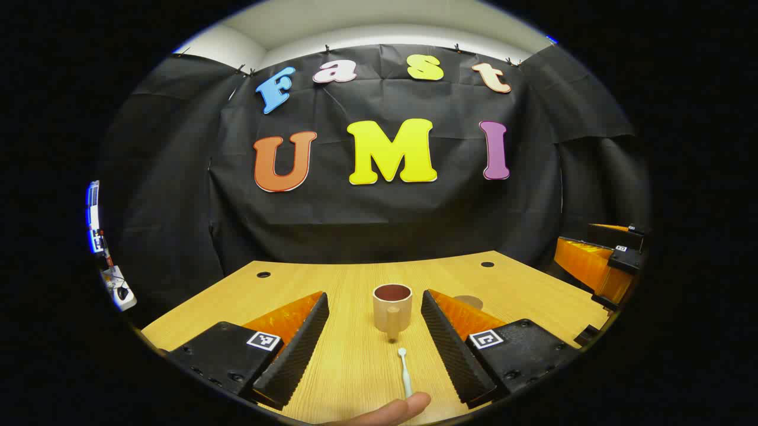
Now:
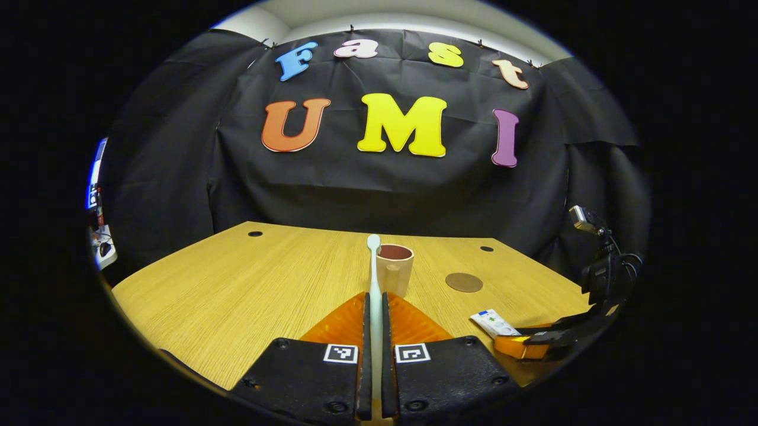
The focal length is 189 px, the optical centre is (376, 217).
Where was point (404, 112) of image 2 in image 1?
[391, 139]
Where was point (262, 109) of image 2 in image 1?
[250, 147]
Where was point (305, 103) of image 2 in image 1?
[292, 137]
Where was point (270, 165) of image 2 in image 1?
[267, 206]
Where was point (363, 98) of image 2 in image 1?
[349, 128]
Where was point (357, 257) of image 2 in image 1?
[363, 290]
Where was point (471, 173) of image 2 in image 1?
[464, 192]
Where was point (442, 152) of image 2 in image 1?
[433, 176]
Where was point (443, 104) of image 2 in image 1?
[428, 124]
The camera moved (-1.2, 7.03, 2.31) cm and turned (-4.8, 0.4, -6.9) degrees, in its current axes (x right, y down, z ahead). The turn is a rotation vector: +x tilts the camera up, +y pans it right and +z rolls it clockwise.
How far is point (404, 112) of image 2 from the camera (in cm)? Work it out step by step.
In image 1: (391, 139)
Lens distortion: too large to triangulate
Depth ≈ 63.7 cm
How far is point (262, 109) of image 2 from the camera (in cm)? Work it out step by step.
In image 1: (250, 147)
Lens distortion: too large to triangulate
Depth ≈ 61.1 cm
